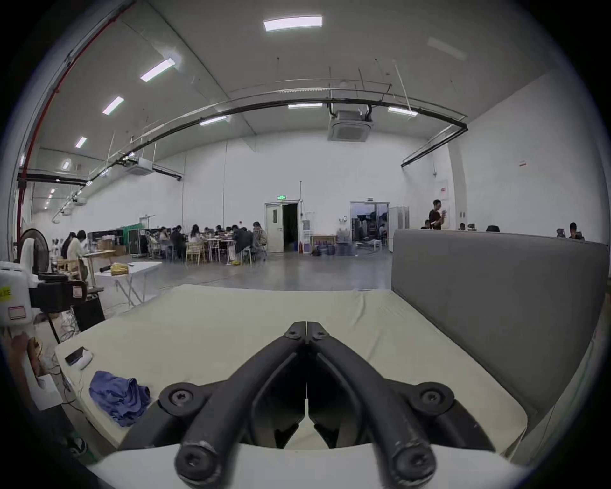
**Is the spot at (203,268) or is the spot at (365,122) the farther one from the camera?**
spot at (203,268)

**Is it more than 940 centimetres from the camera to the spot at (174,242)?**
No.

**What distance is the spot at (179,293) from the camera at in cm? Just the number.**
130

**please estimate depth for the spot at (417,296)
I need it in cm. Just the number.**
98

